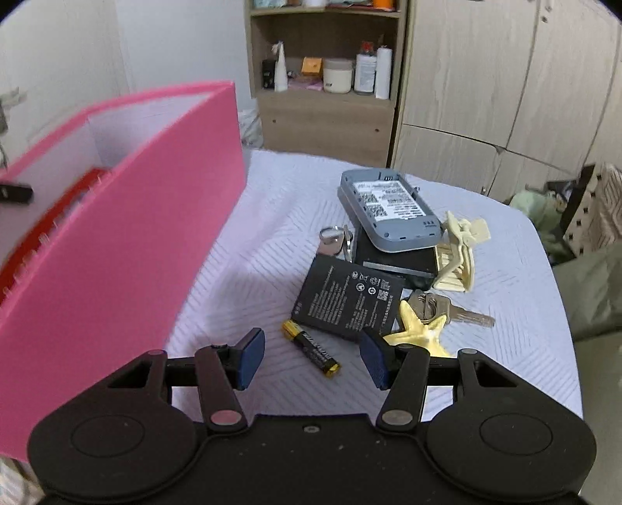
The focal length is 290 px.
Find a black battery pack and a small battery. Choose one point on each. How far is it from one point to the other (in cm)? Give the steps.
Black battery pack: at (342, 297), depth: about 18.1 cm
Small battery: at (320, 358), depth: about 16.0 cm
Offset in the image plane: about 3.6 cm
Depth offset = 18.1 - 16.0 = 2.1 cm
Total distance = sqrt(offset in the image plane^2 + depth offset^2) = sqrt(3.6^2 + 2.1^2) = 4.2 cm
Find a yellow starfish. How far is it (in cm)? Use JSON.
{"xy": [424, 335], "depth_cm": 16.1}
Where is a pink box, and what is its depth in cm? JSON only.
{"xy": [100, 297], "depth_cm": 10.6}
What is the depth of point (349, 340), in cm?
17.3
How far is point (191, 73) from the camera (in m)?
1.079
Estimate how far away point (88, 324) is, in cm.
9.8
